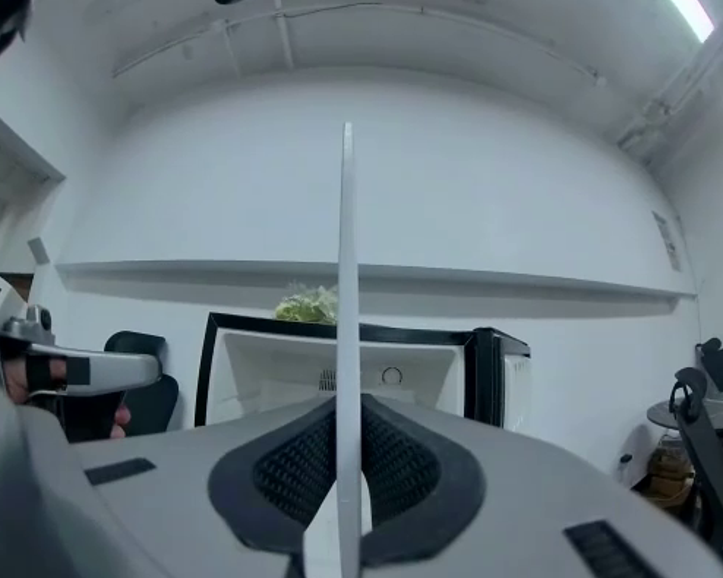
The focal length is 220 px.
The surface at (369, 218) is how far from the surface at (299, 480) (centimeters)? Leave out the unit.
83.1
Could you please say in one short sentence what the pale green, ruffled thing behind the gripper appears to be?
It appears to be a leafy vegetable, such as lettuce.
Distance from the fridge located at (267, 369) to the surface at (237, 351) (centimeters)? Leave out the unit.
14.9
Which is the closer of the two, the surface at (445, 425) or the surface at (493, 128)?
surface at (445, 425)
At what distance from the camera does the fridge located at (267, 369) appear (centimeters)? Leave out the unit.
45.6
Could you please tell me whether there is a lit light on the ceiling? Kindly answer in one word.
Yes
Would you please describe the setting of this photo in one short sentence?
It is an indoor room with plain white walls and pipes running along the ceiling.
